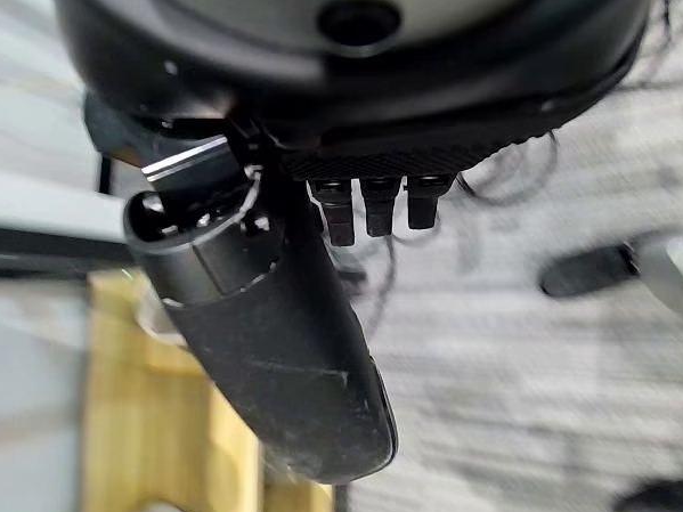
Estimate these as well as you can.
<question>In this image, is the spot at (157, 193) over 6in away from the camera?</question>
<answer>no</answer>
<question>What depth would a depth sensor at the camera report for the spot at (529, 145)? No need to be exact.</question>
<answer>~24in</answer>
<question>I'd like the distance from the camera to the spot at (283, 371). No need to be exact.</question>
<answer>~3in</answer>
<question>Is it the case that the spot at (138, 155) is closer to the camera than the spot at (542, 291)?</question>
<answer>yes</answer>
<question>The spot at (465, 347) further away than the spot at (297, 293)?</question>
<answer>yes</answer>
